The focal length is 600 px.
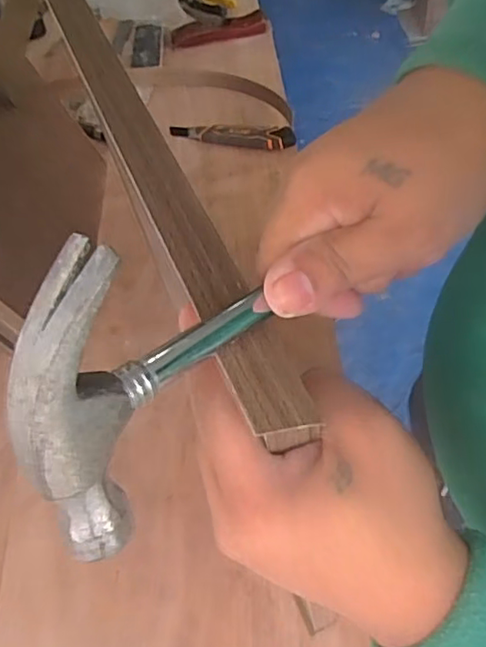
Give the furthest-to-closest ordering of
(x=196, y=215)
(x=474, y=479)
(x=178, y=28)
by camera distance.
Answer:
(x=178, y=28) > (x=474, y=479) > (x=196, y=215)

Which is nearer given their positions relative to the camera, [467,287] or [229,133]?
[467,287]

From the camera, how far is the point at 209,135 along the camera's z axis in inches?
39.18

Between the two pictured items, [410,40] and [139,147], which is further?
[410,40]

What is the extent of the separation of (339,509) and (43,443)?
0.10 metres

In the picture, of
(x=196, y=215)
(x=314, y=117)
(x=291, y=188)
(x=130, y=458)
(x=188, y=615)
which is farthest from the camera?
(x=314, y=117)

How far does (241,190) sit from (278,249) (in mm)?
715

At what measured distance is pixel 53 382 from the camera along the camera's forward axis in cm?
16.8

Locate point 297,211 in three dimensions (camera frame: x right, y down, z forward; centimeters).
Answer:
(2.1, -4.3, 22.7)

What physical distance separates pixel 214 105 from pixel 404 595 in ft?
3.19

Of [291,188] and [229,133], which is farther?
[229,133]

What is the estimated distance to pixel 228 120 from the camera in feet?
3.35

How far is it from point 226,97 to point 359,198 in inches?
36.18

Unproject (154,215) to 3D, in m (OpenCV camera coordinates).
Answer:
(-0.039, -0.048, 0.267)

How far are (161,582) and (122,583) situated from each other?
4.0 cm

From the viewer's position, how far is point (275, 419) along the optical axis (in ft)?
0.68

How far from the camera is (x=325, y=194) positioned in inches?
8.69

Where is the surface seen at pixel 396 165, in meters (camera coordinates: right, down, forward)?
(0.055, -0.056, 0.209)

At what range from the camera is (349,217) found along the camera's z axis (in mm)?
220

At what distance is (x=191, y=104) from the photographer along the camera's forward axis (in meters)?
1.06

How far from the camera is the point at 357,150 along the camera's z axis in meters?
0.22

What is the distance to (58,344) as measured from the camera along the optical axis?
16.6 cm

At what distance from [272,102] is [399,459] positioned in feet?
3.02
